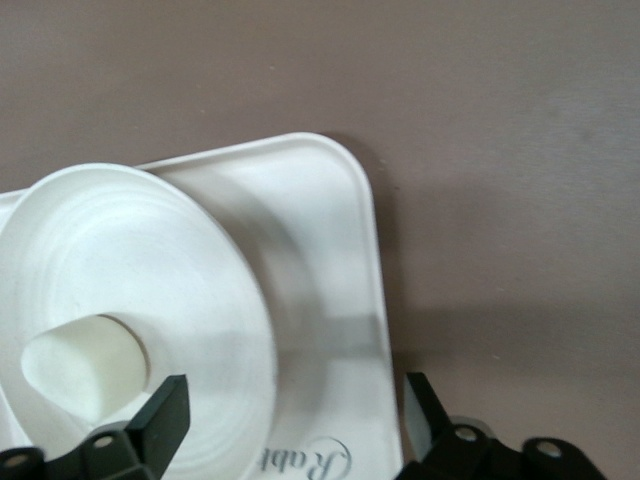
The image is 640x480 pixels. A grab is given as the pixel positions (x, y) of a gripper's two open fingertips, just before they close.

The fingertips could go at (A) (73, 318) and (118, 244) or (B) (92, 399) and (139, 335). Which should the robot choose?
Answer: B

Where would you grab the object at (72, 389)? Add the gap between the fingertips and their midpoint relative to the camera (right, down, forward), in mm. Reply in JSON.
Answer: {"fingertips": [[78, 306], [117, 419]], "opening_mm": 69, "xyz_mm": [-131, 71, 224]}

